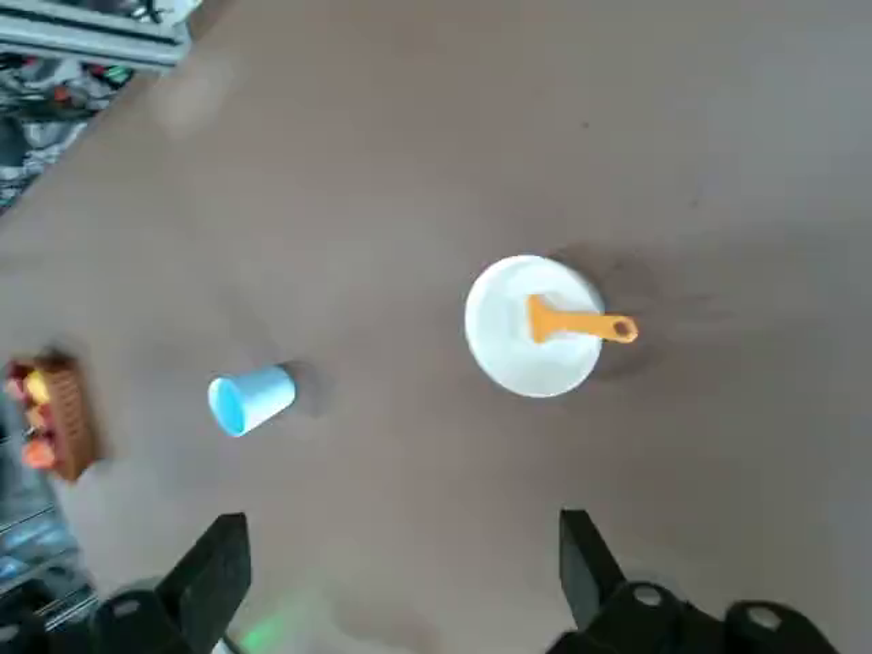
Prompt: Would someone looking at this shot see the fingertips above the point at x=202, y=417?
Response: No.

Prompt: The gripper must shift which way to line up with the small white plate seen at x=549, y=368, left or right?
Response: Confirmed: right.

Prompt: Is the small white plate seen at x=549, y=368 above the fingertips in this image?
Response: Yes.

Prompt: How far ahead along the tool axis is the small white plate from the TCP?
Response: Approximately 29.4 cm.

